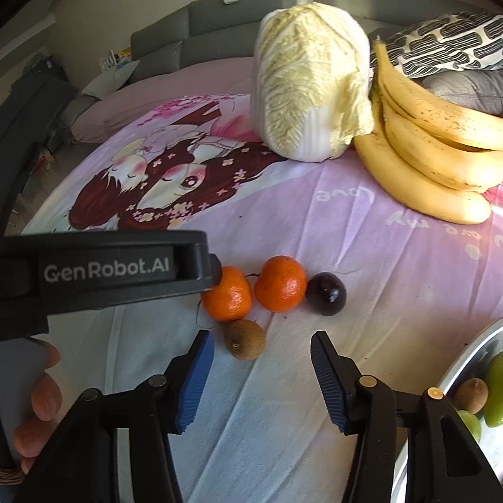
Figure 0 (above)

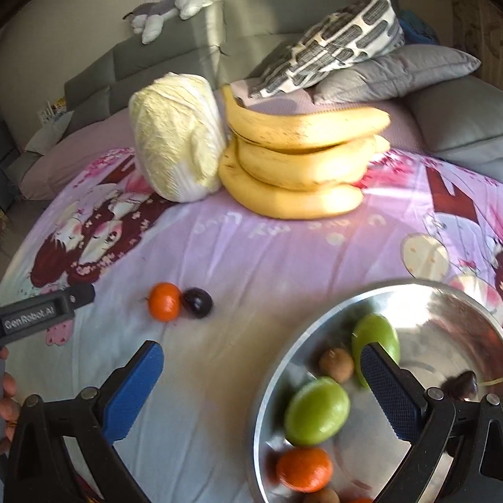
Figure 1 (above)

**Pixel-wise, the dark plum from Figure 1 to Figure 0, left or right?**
right

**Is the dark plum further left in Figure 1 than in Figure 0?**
yes

